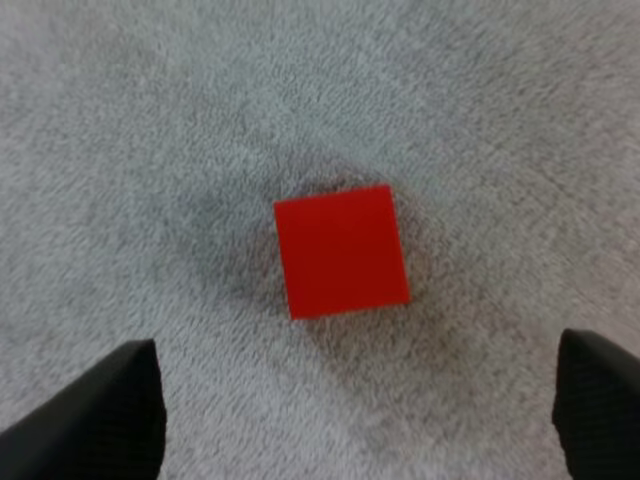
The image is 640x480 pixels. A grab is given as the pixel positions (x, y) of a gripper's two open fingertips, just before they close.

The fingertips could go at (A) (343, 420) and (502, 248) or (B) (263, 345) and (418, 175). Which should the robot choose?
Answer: B

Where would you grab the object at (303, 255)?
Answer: [[259, 272], [423, 245]]

